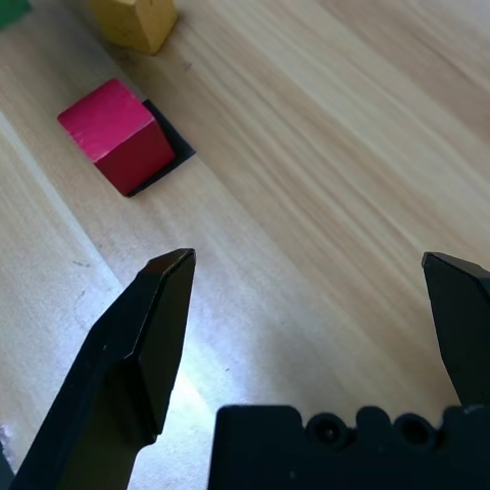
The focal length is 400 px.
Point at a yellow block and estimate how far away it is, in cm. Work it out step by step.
Position in the image: (139, 25)
Edges: (100, 27), (172, 27)
Apparent span = 172 − 100 = 72 px
Physical span ≈ 4.6 cm
Depth = focal length × physical span / apparent span = 400 × 4.6 / 72 = 25.6 cm
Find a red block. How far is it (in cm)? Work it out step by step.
Position in the image: (115, 132)
Edges: (90, 158), (148, 112)
Apparent span = √((148 − 90)² + (158 − 112)²) = 74 px
Physical span ≈ 3.8 cm
Depth = focal length × physical span / apparent span = 400 × 3.8 / 74 = 20.5 cm
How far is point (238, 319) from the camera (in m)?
0.210
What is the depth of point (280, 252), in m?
0.221
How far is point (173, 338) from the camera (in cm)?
10.5
